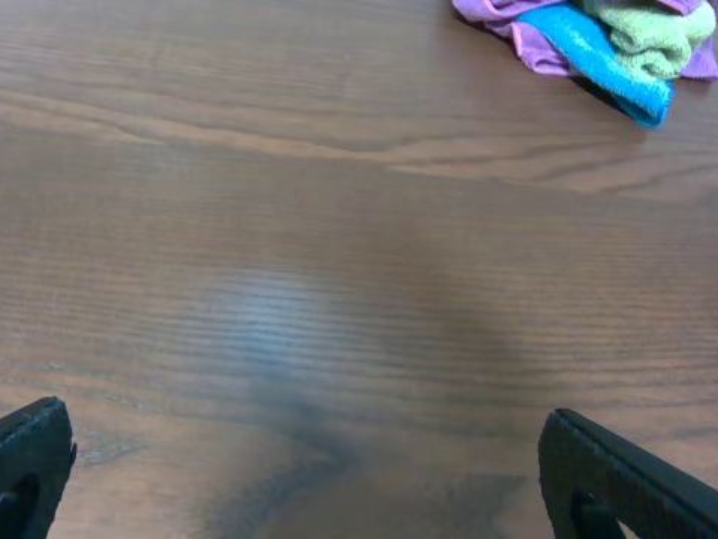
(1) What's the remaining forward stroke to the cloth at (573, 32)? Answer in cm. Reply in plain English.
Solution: Roughly 34.3 centimetres.
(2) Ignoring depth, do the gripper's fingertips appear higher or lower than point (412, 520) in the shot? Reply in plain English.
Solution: In the shot, the gripper's fingertips appear higher than point (412, 520).
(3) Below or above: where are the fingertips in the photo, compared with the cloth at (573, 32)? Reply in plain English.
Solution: In the photo, the fingertips are below the cloth at (573, 32).
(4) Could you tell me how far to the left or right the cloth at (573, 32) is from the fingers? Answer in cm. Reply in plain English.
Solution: Estimate: 20.7 centimetres right.
